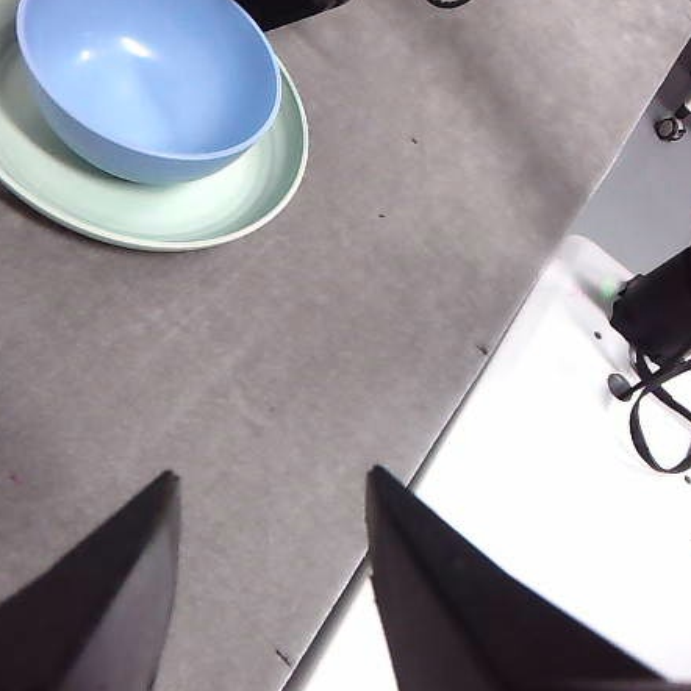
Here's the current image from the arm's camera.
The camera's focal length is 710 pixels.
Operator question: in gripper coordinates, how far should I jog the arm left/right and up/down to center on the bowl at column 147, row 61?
left 0.079 metres, up 0.067 metres
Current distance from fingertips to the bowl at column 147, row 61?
roughly 0.368 metres
